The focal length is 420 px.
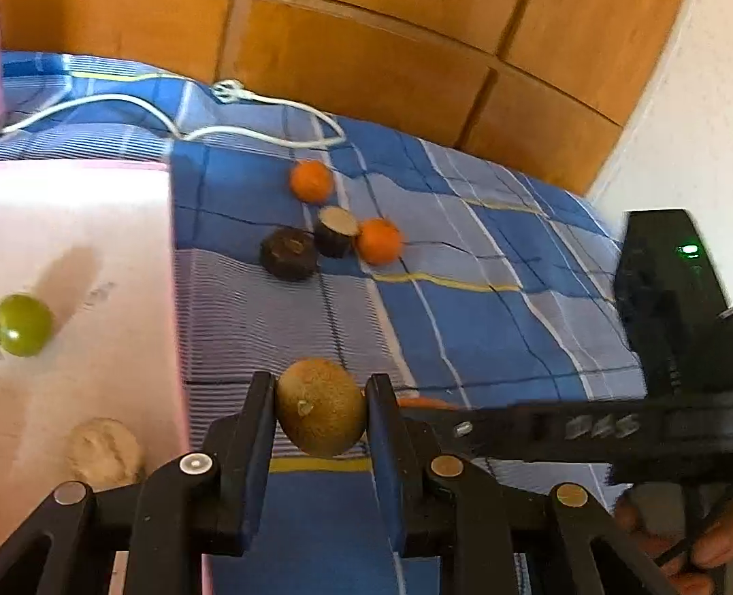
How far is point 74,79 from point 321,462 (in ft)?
1.644

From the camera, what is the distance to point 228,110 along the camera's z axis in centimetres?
43.9

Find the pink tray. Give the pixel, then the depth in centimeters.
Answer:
[63, 202], 24.2 centimeters

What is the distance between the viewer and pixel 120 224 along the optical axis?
9.87 inches

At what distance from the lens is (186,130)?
38.3 centimetres

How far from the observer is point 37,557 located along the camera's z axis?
44 mm

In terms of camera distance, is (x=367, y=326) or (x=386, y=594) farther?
(x=367, y=326)

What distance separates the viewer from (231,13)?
40.4 centimetres

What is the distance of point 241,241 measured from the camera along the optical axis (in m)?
0.297

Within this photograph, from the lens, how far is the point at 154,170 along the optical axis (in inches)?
10.53

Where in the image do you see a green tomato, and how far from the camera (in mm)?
(21, 325), 148 mm

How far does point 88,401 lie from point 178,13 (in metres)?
0.455

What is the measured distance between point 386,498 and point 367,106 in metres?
0.562

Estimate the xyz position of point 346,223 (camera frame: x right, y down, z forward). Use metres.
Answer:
(-0.015, -0.058, 0.323)

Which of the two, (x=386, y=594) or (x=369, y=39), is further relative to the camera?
(x=369, y=39)

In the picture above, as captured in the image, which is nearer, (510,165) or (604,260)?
(604,260)

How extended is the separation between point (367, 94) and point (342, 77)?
46 millimetres

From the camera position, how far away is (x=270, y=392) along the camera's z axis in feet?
0.351

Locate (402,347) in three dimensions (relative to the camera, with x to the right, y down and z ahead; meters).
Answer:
(0.024, 0.033, 0.279)

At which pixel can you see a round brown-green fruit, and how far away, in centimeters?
(318,409), 10.4 centimeters
